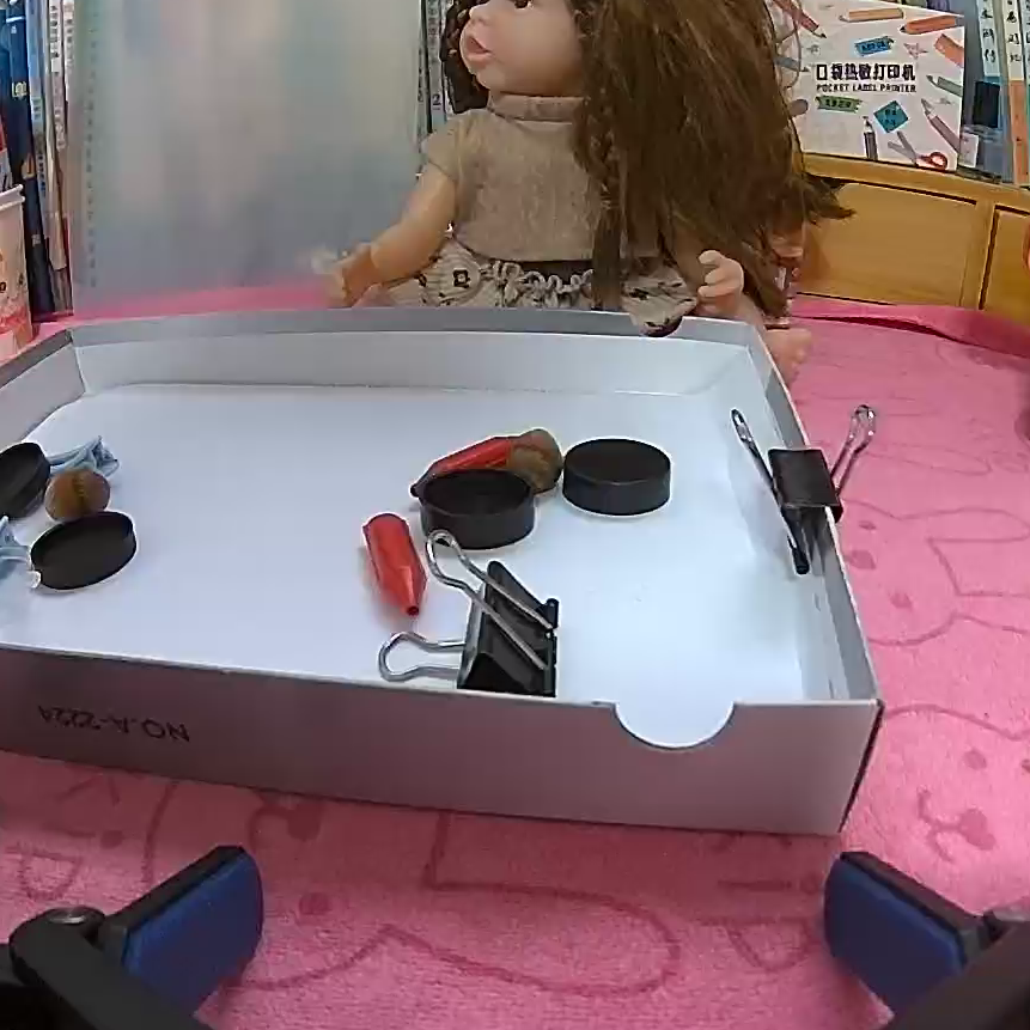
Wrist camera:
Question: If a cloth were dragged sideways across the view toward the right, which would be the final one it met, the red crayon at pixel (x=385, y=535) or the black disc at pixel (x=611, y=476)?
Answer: The black disc

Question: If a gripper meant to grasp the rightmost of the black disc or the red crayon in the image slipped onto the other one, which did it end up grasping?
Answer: The red crayon

